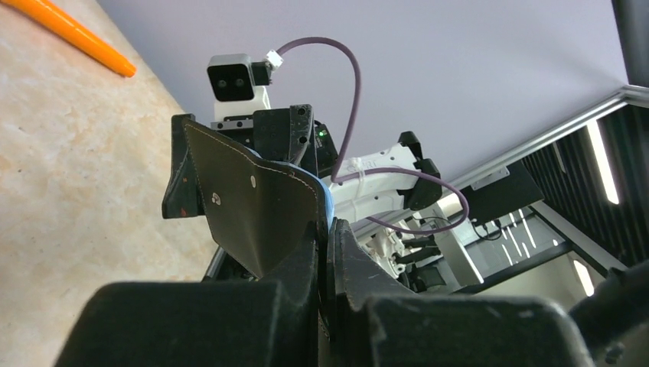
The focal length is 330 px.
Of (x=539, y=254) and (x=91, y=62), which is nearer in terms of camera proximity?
(x=91, y=62)

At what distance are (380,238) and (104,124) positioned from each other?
1254 mm

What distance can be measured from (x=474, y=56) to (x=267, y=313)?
33.71 inches

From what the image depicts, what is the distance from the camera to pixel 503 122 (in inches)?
32.85

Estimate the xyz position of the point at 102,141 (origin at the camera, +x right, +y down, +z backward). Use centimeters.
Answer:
(-33.7, -6.3, -48.5)

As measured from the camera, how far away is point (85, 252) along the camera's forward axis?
377 mm

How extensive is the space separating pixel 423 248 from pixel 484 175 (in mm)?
753

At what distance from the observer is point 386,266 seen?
152.2 centimetres

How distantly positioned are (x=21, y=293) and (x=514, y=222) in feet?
17.99

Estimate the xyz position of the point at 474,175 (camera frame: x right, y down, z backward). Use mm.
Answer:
(389, -22, -885)

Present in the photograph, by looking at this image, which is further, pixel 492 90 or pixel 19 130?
pixel 492 90

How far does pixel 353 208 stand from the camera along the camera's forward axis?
1.812 ft

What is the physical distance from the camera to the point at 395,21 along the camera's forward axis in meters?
0.73

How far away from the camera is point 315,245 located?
0.12 m

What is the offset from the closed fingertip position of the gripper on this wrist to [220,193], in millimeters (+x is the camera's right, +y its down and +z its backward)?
(-69, -13, -61)

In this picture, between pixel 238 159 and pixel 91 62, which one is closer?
pixel 238 159

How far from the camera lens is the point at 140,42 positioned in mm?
735

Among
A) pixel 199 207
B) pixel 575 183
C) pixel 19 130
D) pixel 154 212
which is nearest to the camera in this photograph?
pixel 199 207

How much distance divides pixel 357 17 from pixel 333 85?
0.507ft

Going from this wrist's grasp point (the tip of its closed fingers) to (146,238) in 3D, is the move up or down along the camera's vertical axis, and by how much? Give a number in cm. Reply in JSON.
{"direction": "down", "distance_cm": 5.9}

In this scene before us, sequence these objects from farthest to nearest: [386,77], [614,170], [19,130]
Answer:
[614,170] → [386,77] → [19,130]

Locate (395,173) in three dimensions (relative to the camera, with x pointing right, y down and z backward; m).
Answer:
(0.099, -0.016, -0.504)

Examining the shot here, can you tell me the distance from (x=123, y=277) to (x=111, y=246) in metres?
0.04

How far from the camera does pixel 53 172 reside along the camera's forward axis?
1.281 feet

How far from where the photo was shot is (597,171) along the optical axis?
3.38 m

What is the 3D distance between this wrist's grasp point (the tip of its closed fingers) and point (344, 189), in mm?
334

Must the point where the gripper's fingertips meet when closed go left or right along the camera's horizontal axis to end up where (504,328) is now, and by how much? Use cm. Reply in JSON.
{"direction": "right", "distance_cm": 1.7}
